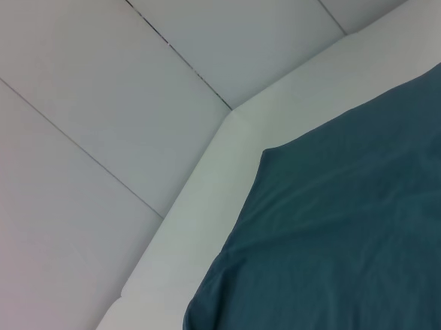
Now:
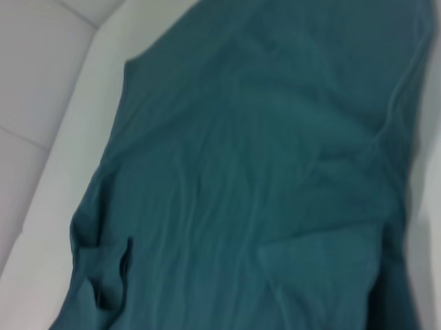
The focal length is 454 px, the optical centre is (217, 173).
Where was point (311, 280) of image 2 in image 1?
out of view
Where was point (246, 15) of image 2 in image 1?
[428, 134]
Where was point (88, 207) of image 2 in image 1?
[206, 298]
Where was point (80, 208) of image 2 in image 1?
[197, 298]
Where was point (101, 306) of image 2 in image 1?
out of view
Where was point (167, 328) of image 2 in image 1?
out of view
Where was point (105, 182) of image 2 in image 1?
[227, 274]
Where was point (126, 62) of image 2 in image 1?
[265, 151]
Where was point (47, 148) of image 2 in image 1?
[161, 215]
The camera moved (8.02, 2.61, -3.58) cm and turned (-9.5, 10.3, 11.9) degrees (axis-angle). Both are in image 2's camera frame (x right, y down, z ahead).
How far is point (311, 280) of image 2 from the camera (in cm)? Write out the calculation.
Match in image 1: out of view, so can't triangulate
Estimated depth ≈ 29.3 cm
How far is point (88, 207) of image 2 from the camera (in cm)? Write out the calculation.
Match in image 1: (206, 298)
Lens distortion: small
Without the rotation = (206, 298) rotated by (9.5, -10.3, -11.9) degrees = (143, 230)
Disparity in x = 143 − 88 = 55 px
Pixels from centre = 143 − 217 = -74 px
Depth = (focal length × move right − pixels from centre × move ahead) / disparity = (454 × 8.02 − (-74) × (-3.58)) / 55 = (3641.08 − 264.92) / 55 = 3376.16 / 55 = 61.4 cm
